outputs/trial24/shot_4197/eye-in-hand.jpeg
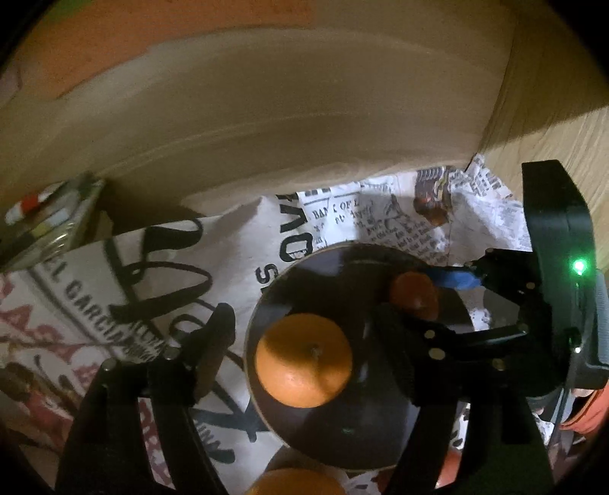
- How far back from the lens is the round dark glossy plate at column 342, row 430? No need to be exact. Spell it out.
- thirteen centimetres
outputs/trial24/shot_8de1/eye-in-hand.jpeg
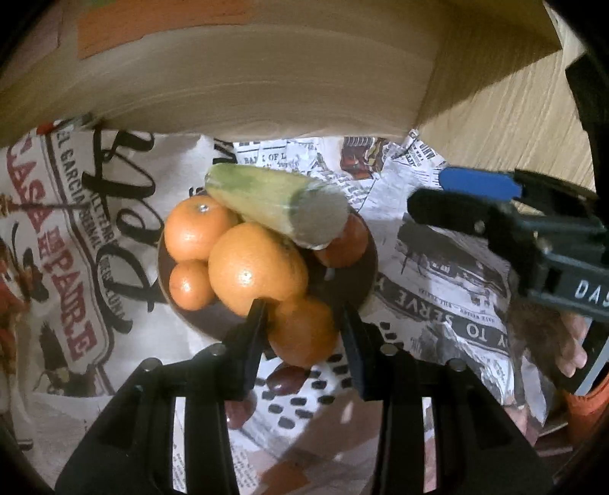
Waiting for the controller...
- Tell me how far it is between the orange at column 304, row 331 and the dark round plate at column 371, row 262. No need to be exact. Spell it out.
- twelve centimetres
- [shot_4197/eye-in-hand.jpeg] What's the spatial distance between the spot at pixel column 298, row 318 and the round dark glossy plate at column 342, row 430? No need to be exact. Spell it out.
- nine centimetres
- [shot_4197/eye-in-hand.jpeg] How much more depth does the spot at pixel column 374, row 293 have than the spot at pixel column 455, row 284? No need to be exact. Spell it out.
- four centimetres
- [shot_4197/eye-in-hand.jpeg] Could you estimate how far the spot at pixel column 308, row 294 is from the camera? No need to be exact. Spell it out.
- twenty centimetres
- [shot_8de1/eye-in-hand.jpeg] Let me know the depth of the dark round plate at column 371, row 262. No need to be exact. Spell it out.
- twenty centimetres
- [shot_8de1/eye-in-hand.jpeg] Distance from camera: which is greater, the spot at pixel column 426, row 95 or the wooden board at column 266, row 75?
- the spot at pixel column 426, row 95
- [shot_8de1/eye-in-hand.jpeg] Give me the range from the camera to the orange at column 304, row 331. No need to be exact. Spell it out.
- ten centimetres
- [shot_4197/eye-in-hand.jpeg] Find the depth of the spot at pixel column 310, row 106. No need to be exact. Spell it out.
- seventeen centimetres
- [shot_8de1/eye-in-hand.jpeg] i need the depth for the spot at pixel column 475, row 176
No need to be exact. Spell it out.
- eleven centimetres
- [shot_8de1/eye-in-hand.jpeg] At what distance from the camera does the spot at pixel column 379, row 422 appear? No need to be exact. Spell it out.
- twelve centimetres
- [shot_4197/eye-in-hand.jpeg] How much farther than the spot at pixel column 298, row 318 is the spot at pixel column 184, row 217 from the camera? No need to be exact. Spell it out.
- six centimetres
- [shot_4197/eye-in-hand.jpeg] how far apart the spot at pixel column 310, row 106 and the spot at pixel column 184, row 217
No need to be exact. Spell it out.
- sixteen centimetres
